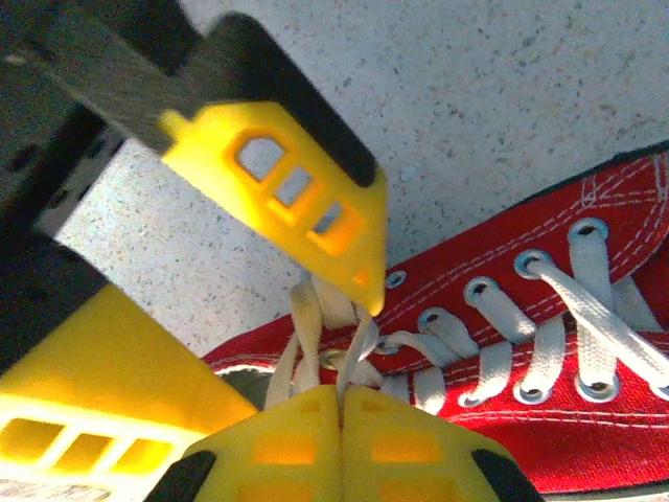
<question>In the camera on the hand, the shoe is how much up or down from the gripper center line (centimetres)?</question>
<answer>0.7 centimetres up.</answer>
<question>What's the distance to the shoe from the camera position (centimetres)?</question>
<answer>Approximately 10.7 centimetres.</answer>
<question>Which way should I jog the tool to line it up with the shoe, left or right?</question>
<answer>Right.</answer>
